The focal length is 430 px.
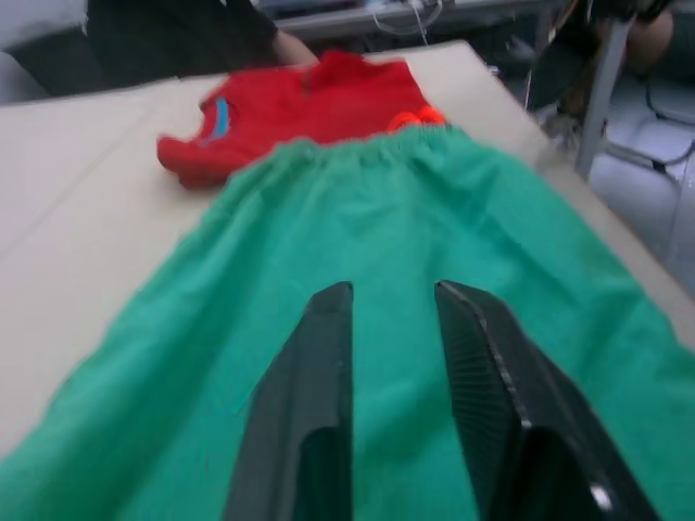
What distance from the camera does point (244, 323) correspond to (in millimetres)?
197

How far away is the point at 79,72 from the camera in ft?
2.843

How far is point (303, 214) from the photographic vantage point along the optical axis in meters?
0.247

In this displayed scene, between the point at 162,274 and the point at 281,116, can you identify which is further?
the point at 281,116

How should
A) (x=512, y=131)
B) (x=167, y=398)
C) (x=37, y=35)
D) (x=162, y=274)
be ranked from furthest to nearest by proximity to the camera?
(x=37, y=35) > (x=512, y=131) > (x=162, y=274) > (x=167, y=398)

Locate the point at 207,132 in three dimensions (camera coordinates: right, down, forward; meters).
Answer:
(-0.134, -0.122, 0.412)

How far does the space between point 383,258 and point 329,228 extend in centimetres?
4.3

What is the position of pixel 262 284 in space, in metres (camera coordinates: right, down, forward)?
(-0.041, 0.013, 0.210)

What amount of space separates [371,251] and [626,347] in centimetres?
11.4

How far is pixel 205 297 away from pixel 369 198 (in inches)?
4.37

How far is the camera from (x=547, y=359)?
0.219 ft

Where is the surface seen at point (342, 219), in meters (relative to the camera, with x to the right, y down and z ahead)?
(-0.002, -0.022, 0.241)

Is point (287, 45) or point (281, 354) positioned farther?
point (287, 45)

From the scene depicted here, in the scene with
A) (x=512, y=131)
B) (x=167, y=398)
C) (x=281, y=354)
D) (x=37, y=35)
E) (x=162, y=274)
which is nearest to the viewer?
(x=281, y=354)

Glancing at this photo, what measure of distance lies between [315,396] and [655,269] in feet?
0.650

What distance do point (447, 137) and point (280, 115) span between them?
19.8 cm

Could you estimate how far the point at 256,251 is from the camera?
0.224 m

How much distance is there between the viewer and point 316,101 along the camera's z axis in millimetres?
438

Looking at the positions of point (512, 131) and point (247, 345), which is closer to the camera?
point (247, 345)

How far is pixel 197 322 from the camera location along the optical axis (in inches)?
7.28

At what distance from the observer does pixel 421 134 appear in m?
0.296

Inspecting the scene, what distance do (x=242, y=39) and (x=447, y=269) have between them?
85.5 centimetres

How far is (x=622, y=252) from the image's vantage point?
0.207 metres
